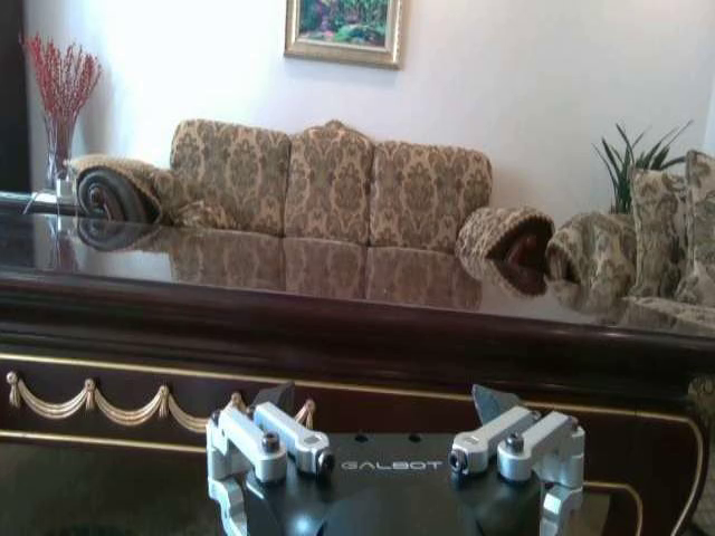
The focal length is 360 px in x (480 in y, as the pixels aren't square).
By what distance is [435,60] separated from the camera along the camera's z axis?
2546mm

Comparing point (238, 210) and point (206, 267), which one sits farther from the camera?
point (238, 210)

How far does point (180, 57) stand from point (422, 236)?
1.953 metres

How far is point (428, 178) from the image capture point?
2.277 meters

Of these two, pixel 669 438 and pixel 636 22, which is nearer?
pixel 669 438

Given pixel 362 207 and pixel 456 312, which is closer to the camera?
pixel 456 312

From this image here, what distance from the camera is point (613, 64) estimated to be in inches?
99.54

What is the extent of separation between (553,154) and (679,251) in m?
1.453

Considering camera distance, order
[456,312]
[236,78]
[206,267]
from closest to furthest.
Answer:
[456,312] < [206,267] < [236,78]

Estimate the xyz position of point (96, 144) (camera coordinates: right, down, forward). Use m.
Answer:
(-1.907, -0.700, 2.595)

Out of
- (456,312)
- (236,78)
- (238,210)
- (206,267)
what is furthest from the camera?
(236,78)

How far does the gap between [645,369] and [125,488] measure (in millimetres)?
1195

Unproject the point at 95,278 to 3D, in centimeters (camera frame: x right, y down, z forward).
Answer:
(-38.7, 0.5, 52.5)

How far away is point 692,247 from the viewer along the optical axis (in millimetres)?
1224

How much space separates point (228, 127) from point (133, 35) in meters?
0.981

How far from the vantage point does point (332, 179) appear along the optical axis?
230.5 centimetres

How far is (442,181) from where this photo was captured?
2276mm

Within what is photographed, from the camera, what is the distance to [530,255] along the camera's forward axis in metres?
1.712

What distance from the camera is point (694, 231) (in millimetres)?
1228

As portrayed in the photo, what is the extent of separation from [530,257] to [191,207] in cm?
171.0

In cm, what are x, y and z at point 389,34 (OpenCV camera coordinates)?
(19.1, -125.3, 252.1)

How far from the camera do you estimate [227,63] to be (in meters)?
2.563

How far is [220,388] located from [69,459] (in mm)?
846
